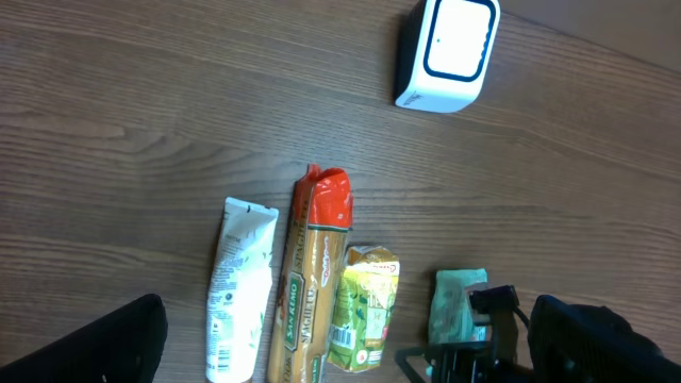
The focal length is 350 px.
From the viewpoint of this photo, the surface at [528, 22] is 48.4 cm away.
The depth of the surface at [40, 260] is 33.9 cm.
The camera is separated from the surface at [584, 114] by 51.3 cm.
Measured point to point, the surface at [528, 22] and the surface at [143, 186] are 54.2 cm apart.
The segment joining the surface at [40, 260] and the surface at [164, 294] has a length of 12.0 cm.
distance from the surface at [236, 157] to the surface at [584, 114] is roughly 50.4 cm
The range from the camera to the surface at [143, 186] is 36.2 cm.
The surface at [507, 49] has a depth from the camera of 47.6 cm.
